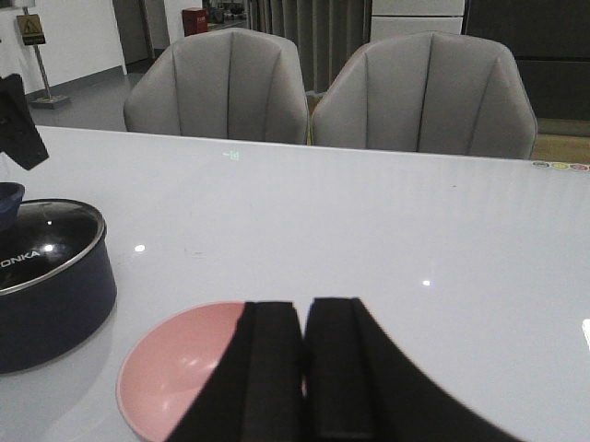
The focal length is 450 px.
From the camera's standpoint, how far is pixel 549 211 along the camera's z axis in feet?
2.10

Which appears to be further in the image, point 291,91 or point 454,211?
point 291,91

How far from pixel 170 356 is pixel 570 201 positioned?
1.956 ft

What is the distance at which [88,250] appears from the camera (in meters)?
0.41

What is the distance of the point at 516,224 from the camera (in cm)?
61.2

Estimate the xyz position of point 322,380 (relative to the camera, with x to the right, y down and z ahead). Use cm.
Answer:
(0.5, 3.0, 8.1)

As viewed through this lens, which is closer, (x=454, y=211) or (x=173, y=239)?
(x=173, y=239)

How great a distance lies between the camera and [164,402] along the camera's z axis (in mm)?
339

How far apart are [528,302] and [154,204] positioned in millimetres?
513

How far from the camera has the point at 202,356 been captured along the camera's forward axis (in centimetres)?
37.4

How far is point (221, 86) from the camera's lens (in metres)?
1.22

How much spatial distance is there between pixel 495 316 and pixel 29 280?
1.398 feet

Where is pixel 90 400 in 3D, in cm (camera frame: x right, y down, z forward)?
(-16.6, 15.7, 37.8)

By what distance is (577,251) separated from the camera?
55.2 cm

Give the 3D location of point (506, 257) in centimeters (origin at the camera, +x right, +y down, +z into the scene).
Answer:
(25.5, 5.6, 54.3)

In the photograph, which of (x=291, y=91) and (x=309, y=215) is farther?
(x=291, y=91)

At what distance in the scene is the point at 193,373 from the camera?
363 millimetres

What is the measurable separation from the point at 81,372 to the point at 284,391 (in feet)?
1.29

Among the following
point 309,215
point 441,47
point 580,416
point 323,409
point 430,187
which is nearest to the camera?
point 323,409

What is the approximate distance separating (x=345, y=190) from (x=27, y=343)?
18.65 inches

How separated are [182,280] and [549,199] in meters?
0.53

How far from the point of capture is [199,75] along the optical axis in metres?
1.21

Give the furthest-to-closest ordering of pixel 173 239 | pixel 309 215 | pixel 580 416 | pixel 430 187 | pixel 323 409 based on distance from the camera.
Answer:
1. pixel 430 187
2. pixel 309 215
3. pixel 173 239
4. pixel 580 416
5. pixel 323 409
